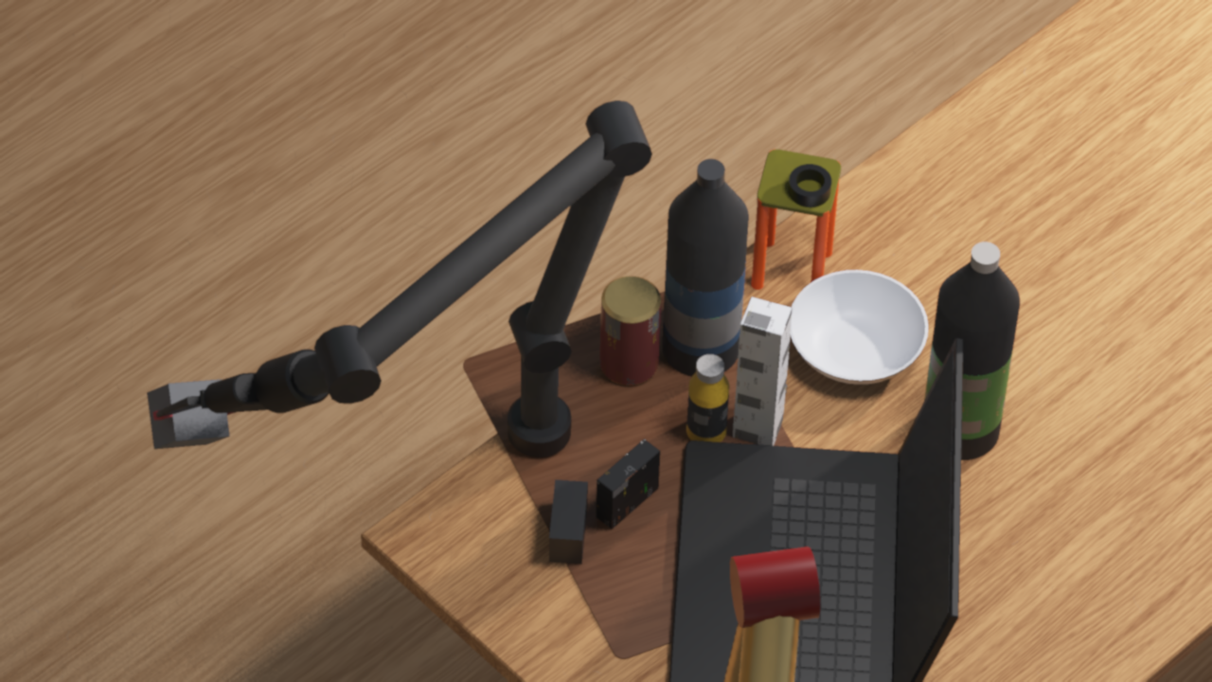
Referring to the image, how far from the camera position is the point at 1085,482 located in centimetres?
444.4

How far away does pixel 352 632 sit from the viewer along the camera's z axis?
505.8 cm

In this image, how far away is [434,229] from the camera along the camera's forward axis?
214.89 inches

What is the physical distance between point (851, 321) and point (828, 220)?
145mm

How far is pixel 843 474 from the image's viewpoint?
14.531 ft

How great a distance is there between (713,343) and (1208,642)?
3.120ft

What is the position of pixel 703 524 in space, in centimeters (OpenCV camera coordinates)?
(10.6, 19.9, 438.5)

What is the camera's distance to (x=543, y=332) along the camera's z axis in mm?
4297

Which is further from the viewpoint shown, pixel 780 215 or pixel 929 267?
pixel 780 215

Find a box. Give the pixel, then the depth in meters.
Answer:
(761, 371), 4.362 meters

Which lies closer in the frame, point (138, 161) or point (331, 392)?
point (331, 392)

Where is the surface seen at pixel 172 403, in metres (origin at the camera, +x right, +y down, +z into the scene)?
(-0.453, 0.065, 4.214)

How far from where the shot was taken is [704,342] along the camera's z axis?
14.665 feet

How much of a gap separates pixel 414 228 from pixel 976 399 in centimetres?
129.1

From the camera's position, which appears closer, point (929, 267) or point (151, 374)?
point (929, 267)

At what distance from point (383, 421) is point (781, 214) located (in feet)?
2.095

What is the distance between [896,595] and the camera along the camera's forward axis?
14.172 ft

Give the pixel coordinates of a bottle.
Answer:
(708, 401)

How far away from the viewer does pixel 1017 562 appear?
437.8 centimetres
